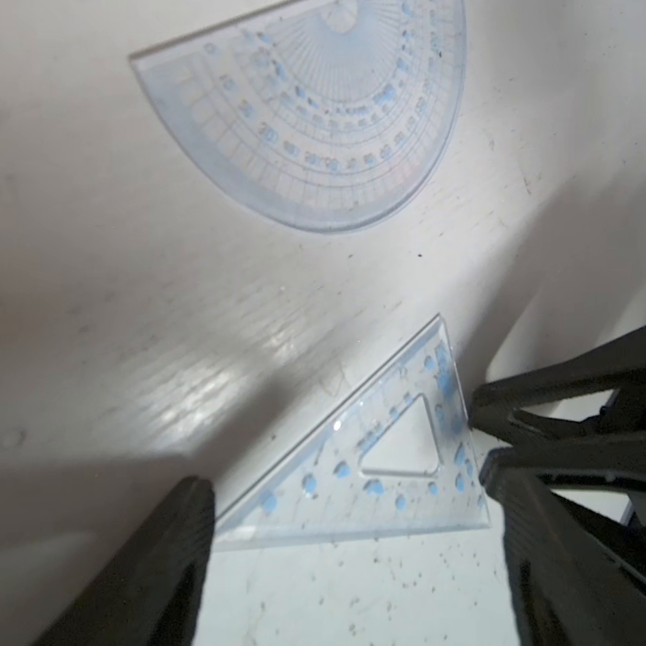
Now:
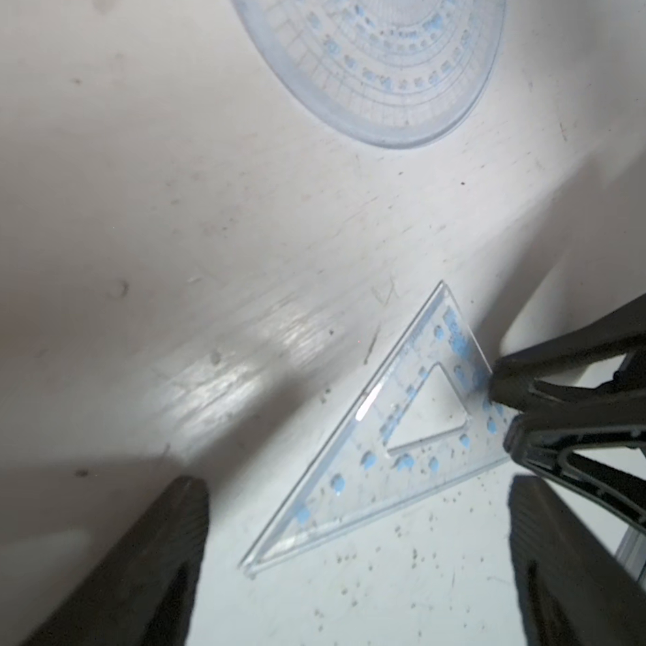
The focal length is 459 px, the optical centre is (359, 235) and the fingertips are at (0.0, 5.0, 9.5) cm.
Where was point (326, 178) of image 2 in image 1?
[268, 273]
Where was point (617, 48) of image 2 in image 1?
[583, 94]
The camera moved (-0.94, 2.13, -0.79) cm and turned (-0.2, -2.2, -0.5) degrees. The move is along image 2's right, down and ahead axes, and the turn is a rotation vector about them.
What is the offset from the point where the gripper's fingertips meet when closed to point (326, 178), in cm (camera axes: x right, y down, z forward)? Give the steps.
Match in image 1: (268, 273)
Lens distortion: small
Without the rotation = (268, 273) rotated by (0.2, 2.2, 0.5) degrees = (286, 270)
Disparity in y = 270 - 178 = 92 px
Pixels from centre = 270 - 235 = 35 px
Depth = (focal length * move down - pixels from centre * move ahead) / disparity = (459 * 2.13 - 35 * (-0.79)) / 92 = (977.67 - (-27.65)) / 92 = 1005.32 / 92 = 10.9 cm
Right of the camera = (x - centre x) * depth / focal length = (326 - 359) * 10.9 / 459 = -0.8 cm
Down from the camera = (y - centre y) * depth / focal length = (178 - 235) * 10.9 / 459 = -1.4 cm
Offset = (right, down, depth) - fingertips = (-0.8, -1.4, 10.9) - (0.0, 5.0, 9.5) = (-0.8, -6.4, 1.4) cm
Is that point where the fingertips would close? no
